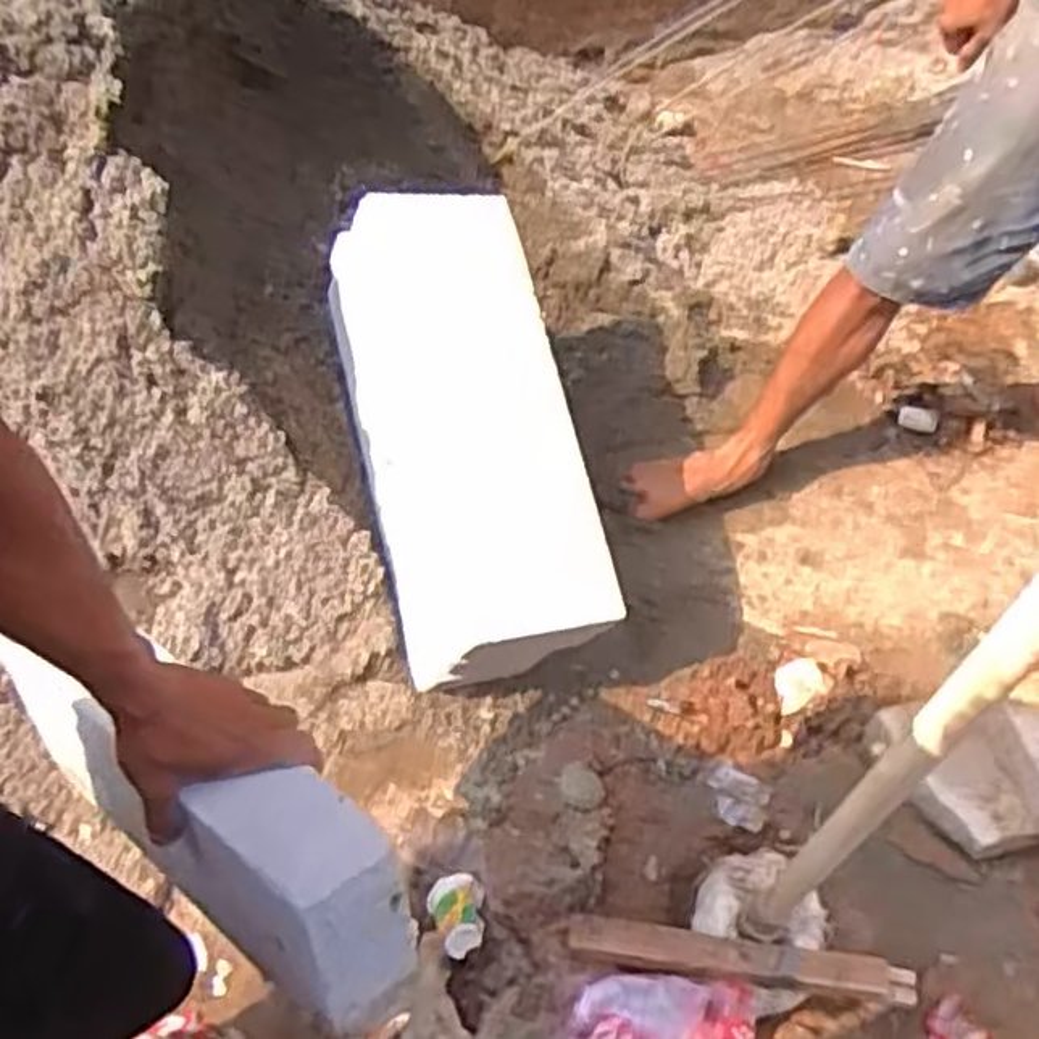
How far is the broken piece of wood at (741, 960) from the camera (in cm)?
114.9
